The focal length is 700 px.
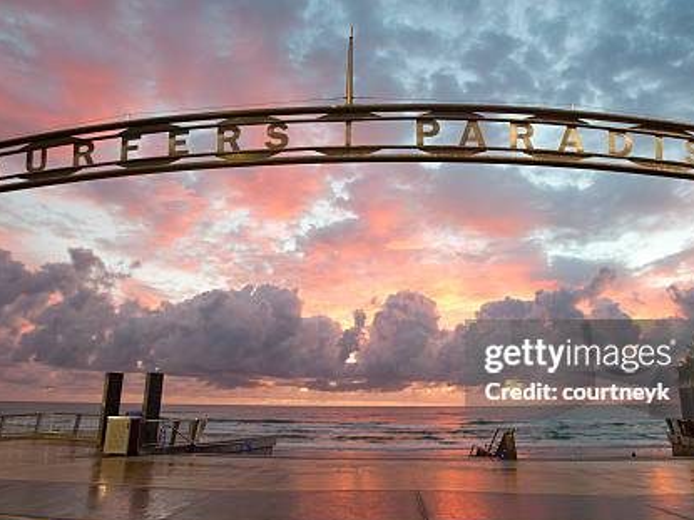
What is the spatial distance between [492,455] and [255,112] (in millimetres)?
16891

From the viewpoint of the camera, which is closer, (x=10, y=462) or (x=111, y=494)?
(x=111, y=494)

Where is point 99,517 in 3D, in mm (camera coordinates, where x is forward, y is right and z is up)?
(9037, -3122, -3253)

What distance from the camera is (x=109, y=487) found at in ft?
39.1

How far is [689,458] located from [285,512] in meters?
13.5

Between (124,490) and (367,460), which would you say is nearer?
(124,490)

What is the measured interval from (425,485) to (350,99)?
7605mm

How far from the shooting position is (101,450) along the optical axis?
64.8 ft

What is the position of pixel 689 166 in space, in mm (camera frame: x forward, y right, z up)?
(6896, 3422, 935)

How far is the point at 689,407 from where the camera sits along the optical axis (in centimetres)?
4251

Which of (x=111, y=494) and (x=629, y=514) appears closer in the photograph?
(x=629, y=514)

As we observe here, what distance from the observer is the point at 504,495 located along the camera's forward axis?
1097 centimetres

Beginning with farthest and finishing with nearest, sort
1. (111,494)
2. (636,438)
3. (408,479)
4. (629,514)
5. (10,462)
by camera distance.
(636,438) > (10,462) > (408,479) > (111,494) > (629,514)

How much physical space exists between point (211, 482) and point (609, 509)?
6819 mm

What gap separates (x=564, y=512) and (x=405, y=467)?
665cm

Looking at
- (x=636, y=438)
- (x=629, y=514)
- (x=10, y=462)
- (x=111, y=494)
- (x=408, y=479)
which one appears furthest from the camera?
(x=636, y=438)

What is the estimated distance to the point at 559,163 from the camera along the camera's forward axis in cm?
690

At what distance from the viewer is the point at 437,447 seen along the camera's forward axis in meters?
47.5

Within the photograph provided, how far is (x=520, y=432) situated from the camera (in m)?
69.9

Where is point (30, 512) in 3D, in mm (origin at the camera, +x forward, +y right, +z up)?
(9284, -4083, -3266)

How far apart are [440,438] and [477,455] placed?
37.0 metres

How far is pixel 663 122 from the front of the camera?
6.93 meters

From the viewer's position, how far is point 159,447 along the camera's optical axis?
21.3 m
